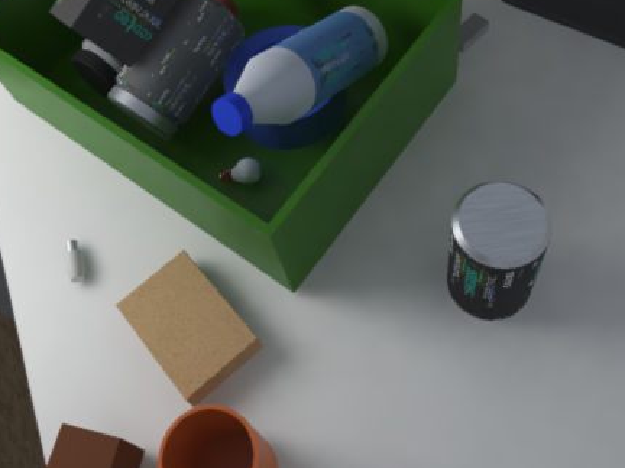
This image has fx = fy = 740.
> Which is closer to where the photo was taken from, the can seen at [496, 249] or the plug seen at [74, 262]?
The can.
> depth of point [291, 226]
Use inches.
22.0 inches.
> Tell me the distance between the bottle seen at [303, 71] and the box seen at [188, 328]. Use inches.
9.0 inches.
